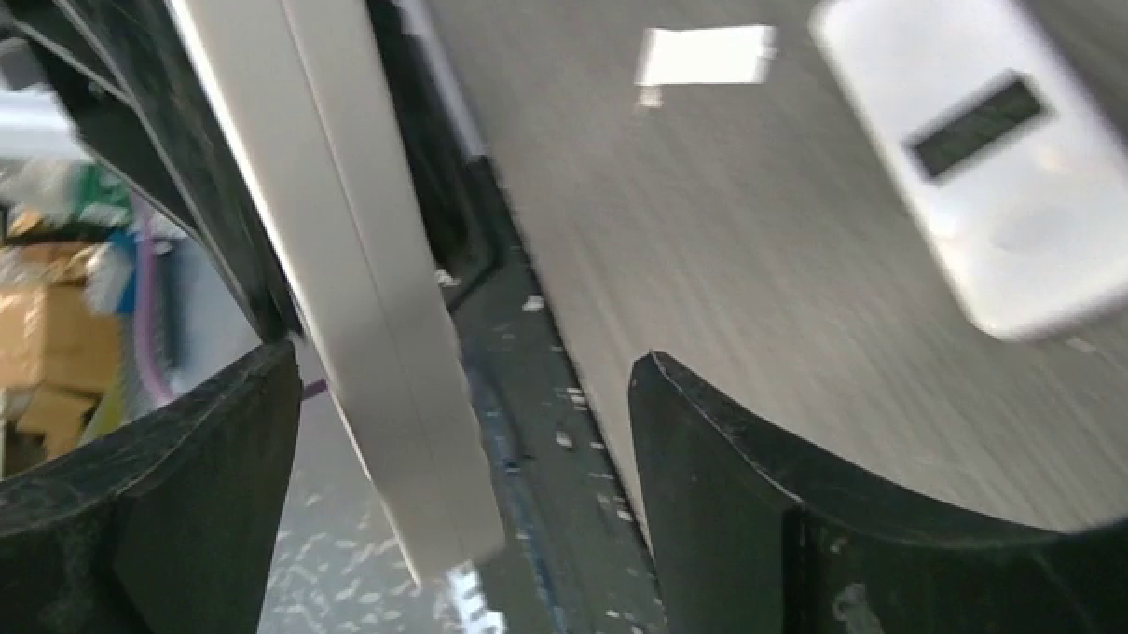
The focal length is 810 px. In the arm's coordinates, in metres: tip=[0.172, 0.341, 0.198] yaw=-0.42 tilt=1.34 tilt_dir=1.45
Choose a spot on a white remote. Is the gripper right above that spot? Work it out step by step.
White remote: pixel (1054, 232)
Going straight down, the gripper lands at: (910, 426)
Gap right in the image ≈ 0.054 m
Gap up in the image ≈ 0.047 m
Image right, in the arm's axes = (cos(yaw), sin(yaw)) = (cos(-0.42), sin(-0.42)) = (0.913, -0.408)
Image up, in the arm's axes = (-sin(yaw), cos(yaw)) = (0.408, 0.913)
Move = gap right · image right + gap up · image up = 0.054 · (0.913, -0.408) + 0.047 · (0.408, 0.913) = (0.068, 0.021) m
Target = tip + move = (0.172, 0.341) + (0.068, 0.021) = (0.240, 0.362) m
Length of the move = √(0.068² + 0.021²) = 0.071 m
Lined up (within 0.02 m)? 0.071 ≥ 0.02, so no
